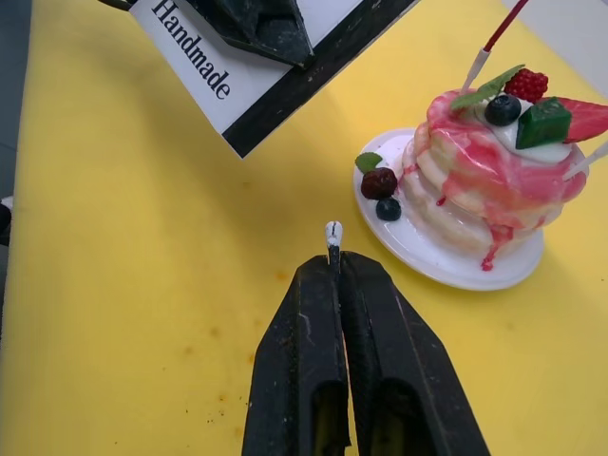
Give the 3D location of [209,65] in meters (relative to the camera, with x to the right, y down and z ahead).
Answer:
(-0.032, -0.053, 0.124)

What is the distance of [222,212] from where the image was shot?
204 mm

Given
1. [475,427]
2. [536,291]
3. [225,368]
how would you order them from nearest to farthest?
[475,427] → [225,368] → [536,291]

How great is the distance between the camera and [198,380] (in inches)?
6.21

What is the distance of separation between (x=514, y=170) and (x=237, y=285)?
0.456 feet

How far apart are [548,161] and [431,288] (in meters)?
0.087

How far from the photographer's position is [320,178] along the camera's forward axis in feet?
0.773

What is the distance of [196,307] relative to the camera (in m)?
0.174

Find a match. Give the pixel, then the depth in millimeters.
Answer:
[333, 234], 120 millimeters

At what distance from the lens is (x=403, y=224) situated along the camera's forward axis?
0.704 ft

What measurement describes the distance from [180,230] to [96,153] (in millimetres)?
69

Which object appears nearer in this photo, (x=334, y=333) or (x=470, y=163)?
(x=334, y=333)

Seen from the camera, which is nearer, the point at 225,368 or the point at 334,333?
the point at 334,333

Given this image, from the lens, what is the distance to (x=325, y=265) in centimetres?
8.9

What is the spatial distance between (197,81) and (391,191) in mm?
124

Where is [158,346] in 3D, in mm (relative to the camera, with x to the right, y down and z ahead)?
(-64, 53, 161)

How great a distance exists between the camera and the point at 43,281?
6.46 inches

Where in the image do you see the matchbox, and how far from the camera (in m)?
(199, 70), 0.125 m

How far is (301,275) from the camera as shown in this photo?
3.26 inches
